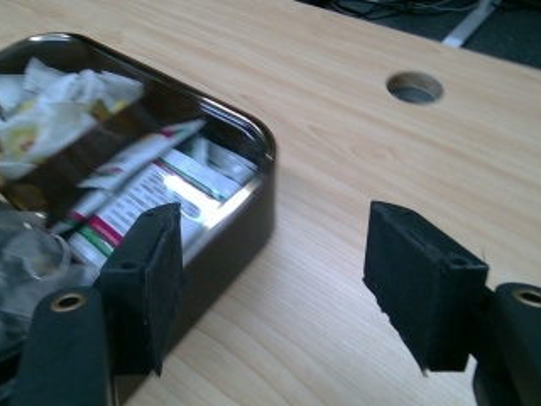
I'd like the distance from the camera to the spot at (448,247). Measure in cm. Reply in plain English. Looking through the camera, the spot at (448,247) is about 7.7 centimeters away.
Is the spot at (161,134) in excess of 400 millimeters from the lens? No.
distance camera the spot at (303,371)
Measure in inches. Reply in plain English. The spot at (303,371) is at a depth of 7.7 inches.
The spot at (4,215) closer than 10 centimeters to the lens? No.
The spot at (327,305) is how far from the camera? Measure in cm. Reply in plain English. In this image, the depth of the spot at (327,305) is roughly 21.9 centimeters.
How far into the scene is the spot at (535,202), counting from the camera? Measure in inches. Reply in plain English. Seen from the camera, the spot at (535,202) lies at a depth of 10.5 inches.
